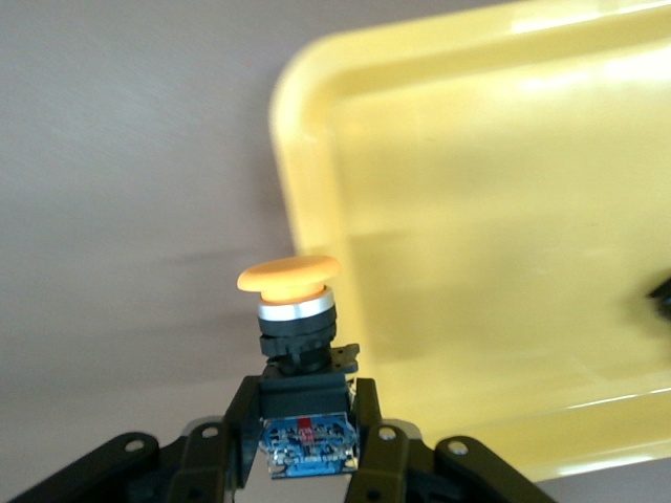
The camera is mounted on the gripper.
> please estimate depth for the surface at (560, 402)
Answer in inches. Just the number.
11
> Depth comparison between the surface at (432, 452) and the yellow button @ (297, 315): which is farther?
yellow button @ (297, 315)
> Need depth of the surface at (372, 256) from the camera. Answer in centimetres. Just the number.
23
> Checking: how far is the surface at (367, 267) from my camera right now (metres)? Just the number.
0.24
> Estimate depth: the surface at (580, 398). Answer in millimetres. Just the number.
268
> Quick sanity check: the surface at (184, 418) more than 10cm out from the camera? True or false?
true
